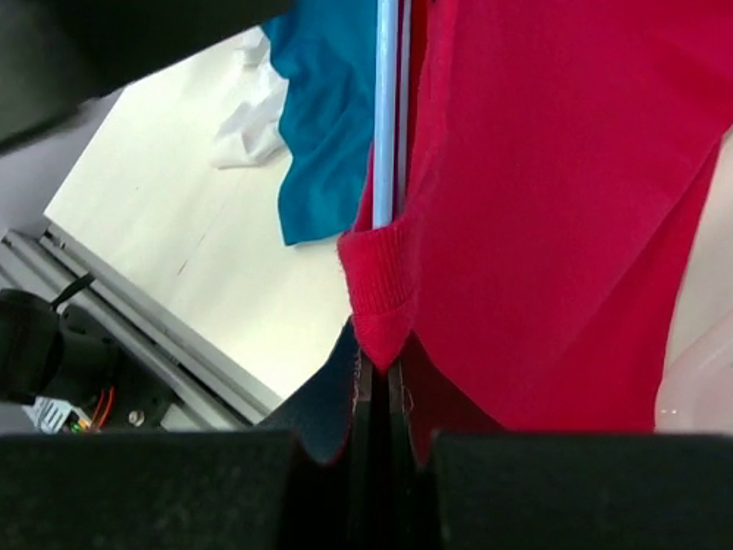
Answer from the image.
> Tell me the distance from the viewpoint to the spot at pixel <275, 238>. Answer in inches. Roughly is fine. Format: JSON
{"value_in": 21}
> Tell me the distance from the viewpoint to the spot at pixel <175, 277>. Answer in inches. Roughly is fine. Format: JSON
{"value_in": 23}
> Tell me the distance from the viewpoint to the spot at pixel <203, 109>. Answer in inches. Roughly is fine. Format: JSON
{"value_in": 26}
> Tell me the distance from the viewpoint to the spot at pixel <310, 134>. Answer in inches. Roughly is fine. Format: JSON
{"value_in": 21}
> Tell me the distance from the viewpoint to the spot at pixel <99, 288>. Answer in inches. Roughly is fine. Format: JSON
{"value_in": 25}
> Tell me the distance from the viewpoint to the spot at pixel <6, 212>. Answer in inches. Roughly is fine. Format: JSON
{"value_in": 29}
